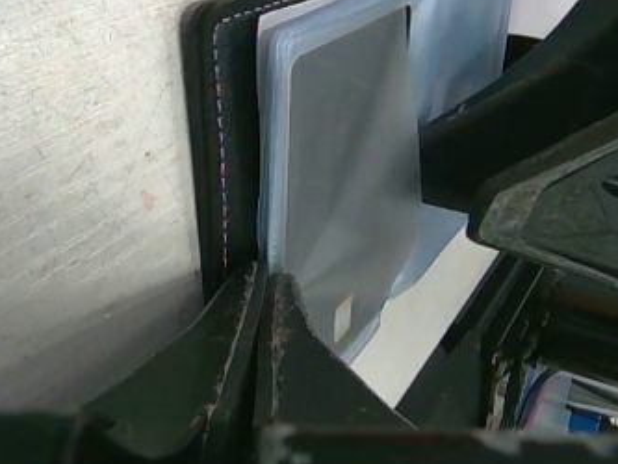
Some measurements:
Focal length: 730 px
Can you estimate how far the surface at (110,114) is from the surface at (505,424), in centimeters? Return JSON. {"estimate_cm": 35.6}
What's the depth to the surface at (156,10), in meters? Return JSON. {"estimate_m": 0.113}
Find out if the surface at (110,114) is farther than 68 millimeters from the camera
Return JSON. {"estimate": true}
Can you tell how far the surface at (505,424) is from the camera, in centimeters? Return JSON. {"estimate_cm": 41.3}
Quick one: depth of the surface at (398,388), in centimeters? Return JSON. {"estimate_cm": 26.6}
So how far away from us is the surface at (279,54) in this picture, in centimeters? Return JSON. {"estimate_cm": 13.0}
